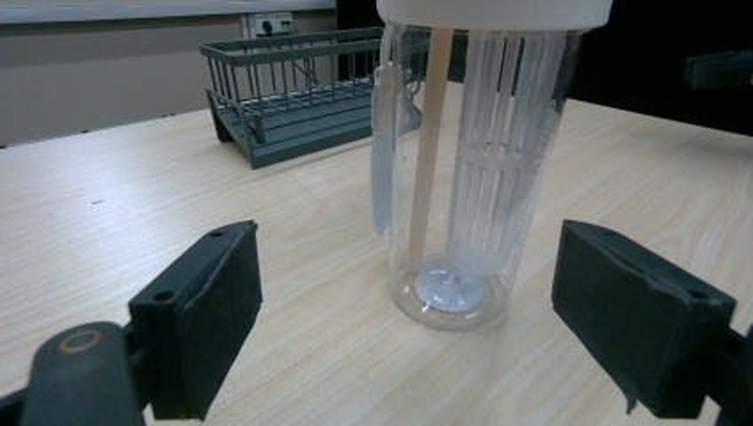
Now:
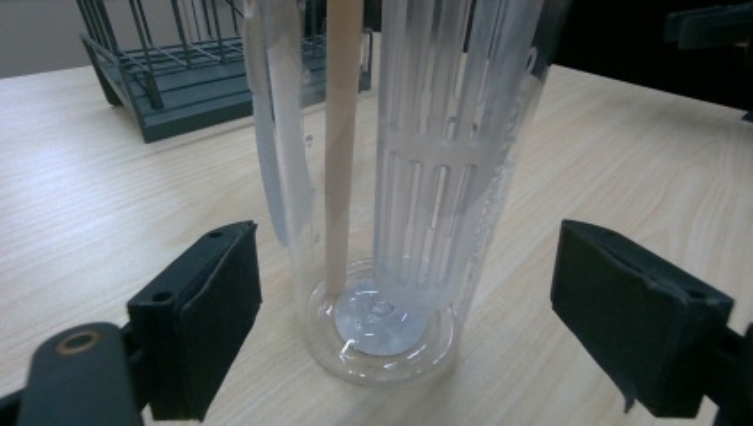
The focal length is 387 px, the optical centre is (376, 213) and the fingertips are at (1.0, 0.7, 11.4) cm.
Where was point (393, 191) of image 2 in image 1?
[468, 188]
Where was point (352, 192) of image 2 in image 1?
[432, 198]
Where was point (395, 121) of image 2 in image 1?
[470, 143]
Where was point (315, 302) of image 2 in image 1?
[400, 278]
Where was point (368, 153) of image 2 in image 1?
[443, 172]
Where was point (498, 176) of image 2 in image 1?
[532, 182]
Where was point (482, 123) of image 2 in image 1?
[525, 145]
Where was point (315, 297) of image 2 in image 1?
[400, 274]
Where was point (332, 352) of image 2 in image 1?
[417, 308]
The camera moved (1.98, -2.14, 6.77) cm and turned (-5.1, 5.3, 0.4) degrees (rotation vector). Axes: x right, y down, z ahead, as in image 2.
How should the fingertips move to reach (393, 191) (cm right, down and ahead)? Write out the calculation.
Same point in image 1: (468, 188)
Lens distortion: small
Corrected for the turn = (468, 188) rotated by (5.1, -5.3, -0.4) degrees = (431, 153)
Disparity in x = 431 − 393 = 38 px
Pixels from centre = 431 − 376 = 55 px
Depth = (focal length × move right − pixels from centre × move ahead) / disparity = (387 × 1.98 − 55 × 6.77) / 38 = (766.26 − 372.35) / 38 = 393.91 / 38 = 10.4 cm
Right of the camera = (x − centre x) × depth / focal length = (393 − 376) × 10.4 / 387 = 0.5 cm
Down from the camera = (y − centre y) × depth / focal length = (191 − 213) × 10.4 / 387 = -0.6 cm
From the fingertips = (right, down, depth) − fingertips = (0.5, -0.6, 10.4) − (1.0, 0.7, 11.4) = (-0.5, -1.3, -1.0) cm
If I closed now, would that point be between the fingertips? maybe
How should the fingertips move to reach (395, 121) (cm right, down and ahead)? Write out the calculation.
Same point in image 1: (470, 143)
Lens distortion: small
Corrected for the turn = (470, 143) rotated by (5.1, -5.3, -0.4) degrees = (434, 108)
Disparity in x = 434 − 395 = 39 px
Pixels from centre = 434 − 376 = 58 px
Depth = (focal length × move right − pixels from centre × move ahead) / disparity = (387 × 1.98 − 58 × 6.77) / 39 = (766.26 − 392.66) / 39 = 373.6 / 39 = 9.6 cm
Right of the camera = (x − centre x) × depth / focal length = (395 − 376) × 9.6 / 387 = 0.5 cm
Down from the camera = (y − centre y) × depth / focal length = (121 − 213) × 9.6 / 387 = -2.3 cm
From the fingertips = (right, down, depth) − fingertips = (0.5, -2.3, 9.6) − (1.0, 0.7, 11.4) = (-0.5, -3.0, -1.8) cm
If I closed now, would that point be between the fingertips? no
